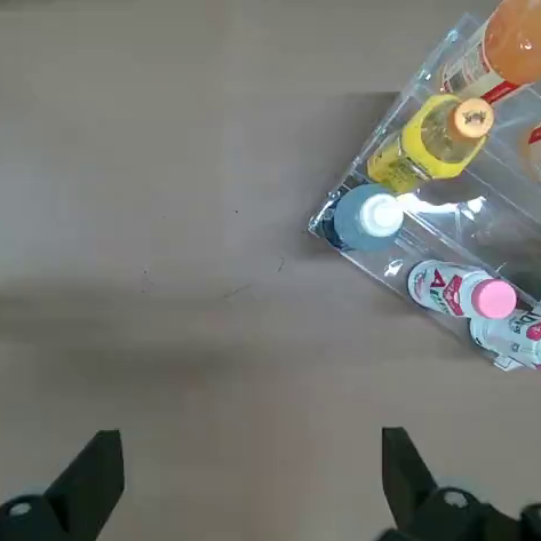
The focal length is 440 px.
(1) When laying out callouts, which side of the blue bottle located at [364, 222], right or left, is farther from the gripper?
Solution: right
(2) In a left-to-right mirrored copy of this picture, which half holds the blue bottle located at [364, 222]: left or right?
Solution: left
